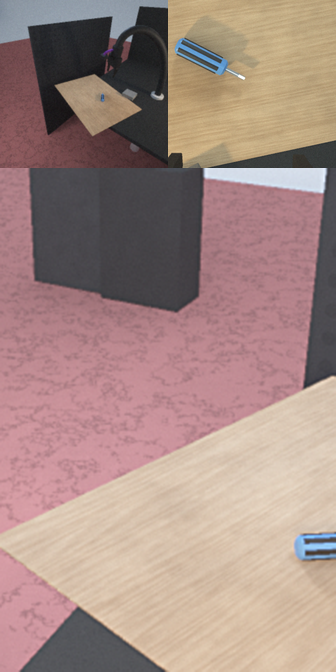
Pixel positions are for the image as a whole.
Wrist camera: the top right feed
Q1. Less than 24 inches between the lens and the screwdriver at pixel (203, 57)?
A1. Yes.

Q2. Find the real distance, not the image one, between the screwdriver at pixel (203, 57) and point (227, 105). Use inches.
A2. 3.2 inches.

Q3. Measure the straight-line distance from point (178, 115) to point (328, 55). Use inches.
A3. 9.4 inches.

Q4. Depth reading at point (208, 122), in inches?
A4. 12.8 inches.

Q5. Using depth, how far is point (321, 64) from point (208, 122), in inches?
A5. 7.5 inches.

